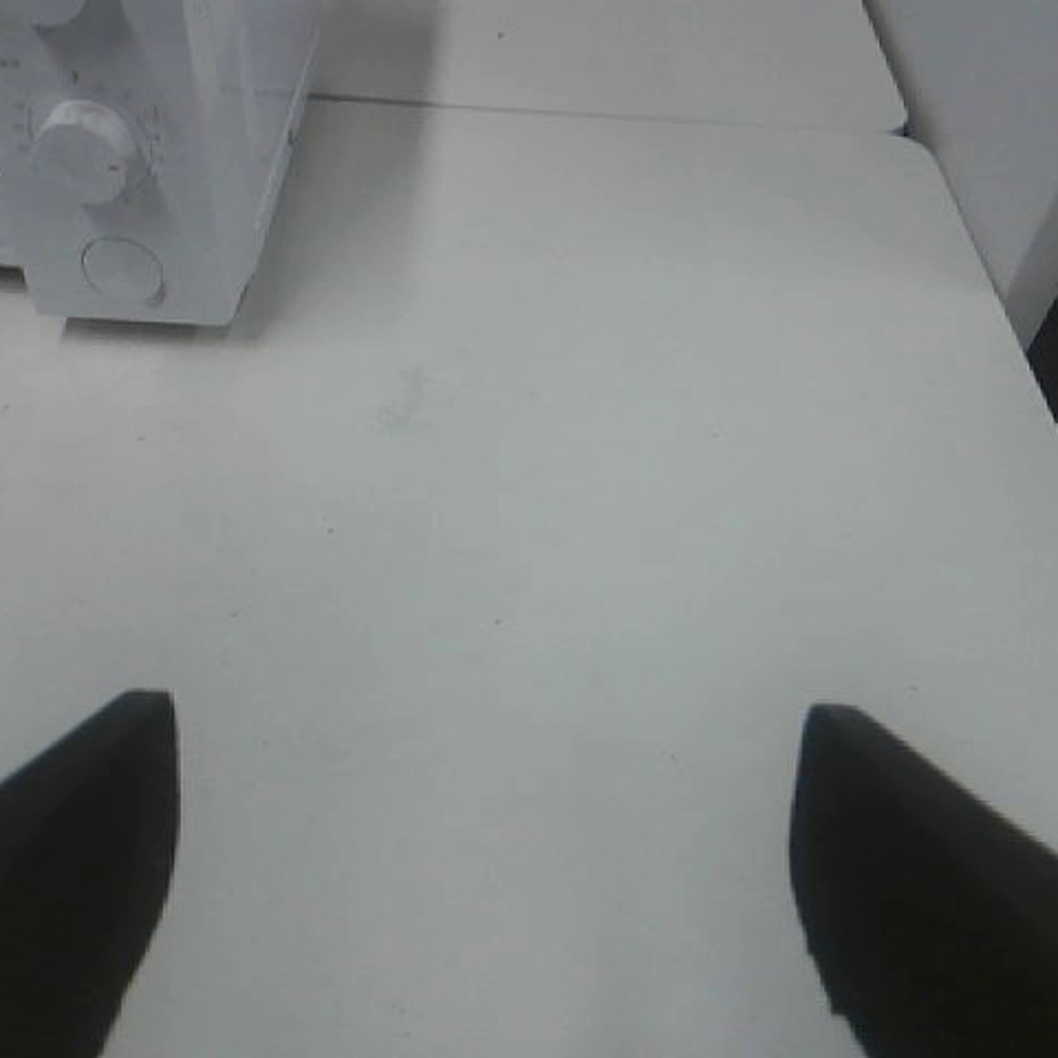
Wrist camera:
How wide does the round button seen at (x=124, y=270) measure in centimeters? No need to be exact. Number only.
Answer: 3
